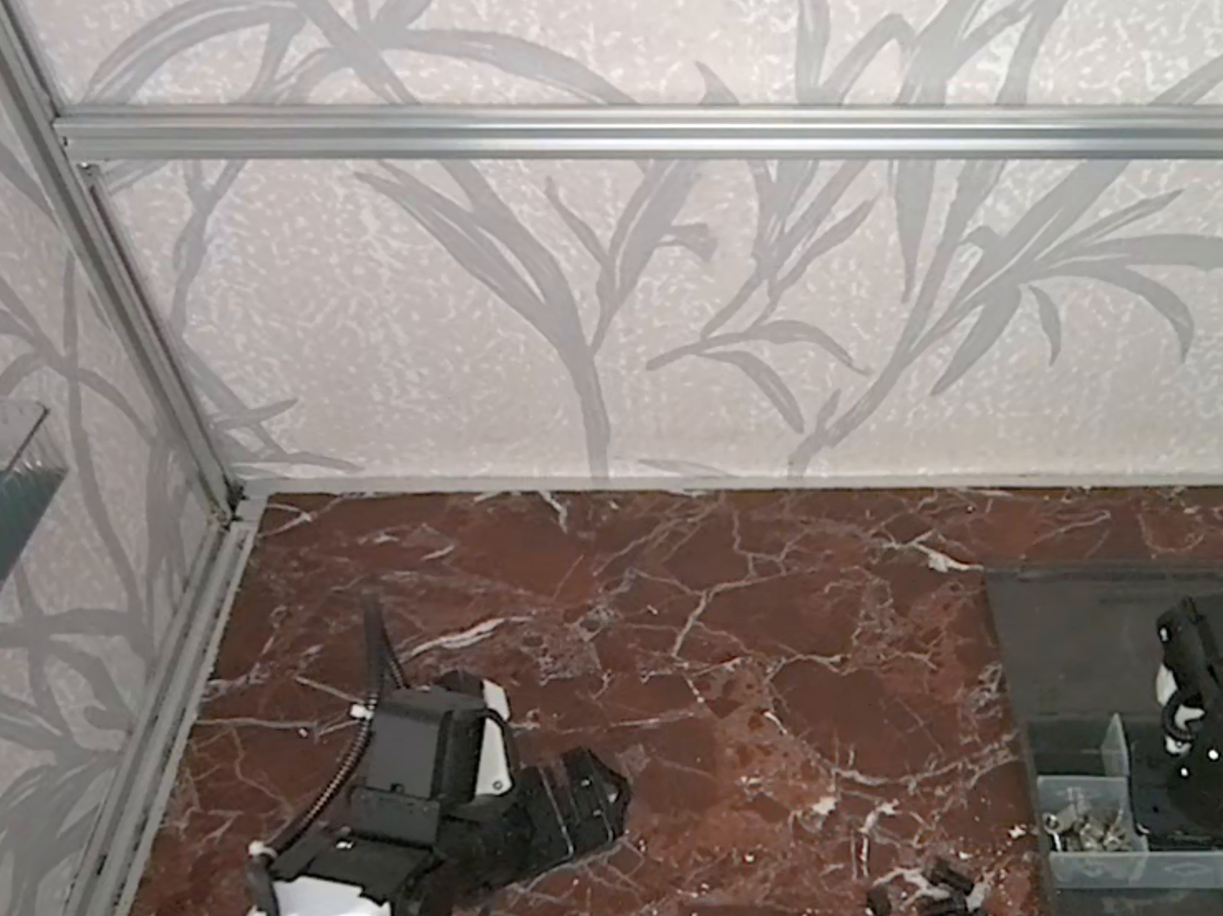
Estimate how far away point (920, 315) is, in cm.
113.2
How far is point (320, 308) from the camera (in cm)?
111.4
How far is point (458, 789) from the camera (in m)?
0.711
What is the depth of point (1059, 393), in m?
1.199
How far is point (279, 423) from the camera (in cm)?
121.7
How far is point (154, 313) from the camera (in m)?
1.093
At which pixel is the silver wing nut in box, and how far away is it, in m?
(1077, 827), 0.964 m
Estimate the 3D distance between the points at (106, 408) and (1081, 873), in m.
0.927
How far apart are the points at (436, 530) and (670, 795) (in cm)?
38.6
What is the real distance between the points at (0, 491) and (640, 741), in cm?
51.2
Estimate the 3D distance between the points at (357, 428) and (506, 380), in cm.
16.8
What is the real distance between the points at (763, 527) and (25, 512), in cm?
64.8
